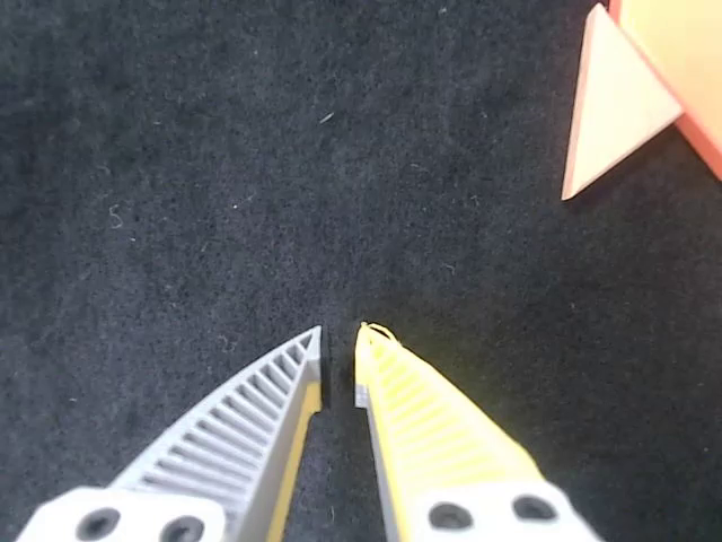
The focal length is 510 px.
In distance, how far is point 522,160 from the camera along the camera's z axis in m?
0.134

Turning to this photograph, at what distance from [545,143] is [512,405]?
0.068 meters

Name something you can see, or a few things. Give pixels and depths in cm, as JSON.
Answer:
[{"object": "black cloth", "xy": [170, 169], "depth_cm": 13.9}]

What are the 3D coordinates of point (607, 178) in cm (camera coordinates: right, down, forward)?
(6.6, -2.2, 13.2)

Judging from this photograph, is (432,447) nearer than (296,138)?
Yes

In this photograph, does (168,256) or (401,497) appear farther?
(168,256)

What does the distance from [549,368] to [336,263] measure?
61 mm

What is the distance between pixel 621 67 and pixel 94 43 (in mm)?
138

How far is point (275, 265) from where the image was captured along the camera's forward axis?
0.137m

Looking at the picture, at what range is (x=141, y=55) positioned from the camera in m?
0.140

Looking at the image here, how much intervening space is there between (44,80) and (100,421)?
0.310ft

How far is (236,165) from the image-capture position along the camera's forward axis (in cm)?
13.8

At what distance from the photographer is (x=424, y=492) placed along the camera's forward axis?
79 millimetres

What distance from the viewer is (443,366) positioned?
0.134 m

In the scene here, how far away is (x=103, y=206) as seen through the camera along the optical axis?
0.459 feet

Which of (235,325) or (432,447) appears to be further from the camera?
(235,325)

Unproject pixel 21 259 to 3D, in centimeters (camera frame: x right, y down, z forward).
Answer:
(-9.0, -0.1, 14.1)

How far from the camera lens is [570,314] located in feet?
0.435
